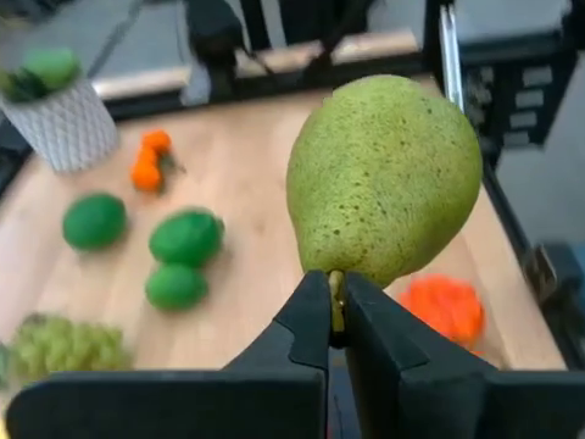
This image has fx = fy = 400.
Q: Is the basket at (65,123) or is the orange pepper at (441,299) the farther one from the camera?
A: It would be the basket.
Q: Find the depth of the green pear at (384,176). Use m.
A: The camera is 0.127 m from the green pear at (384,176).
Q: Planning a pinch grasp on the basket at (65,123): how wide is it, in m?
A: I'd estimate 0.129 m.
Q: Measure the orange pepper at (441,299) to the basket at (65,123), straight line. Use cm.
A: The distance is about 58.4 cm.
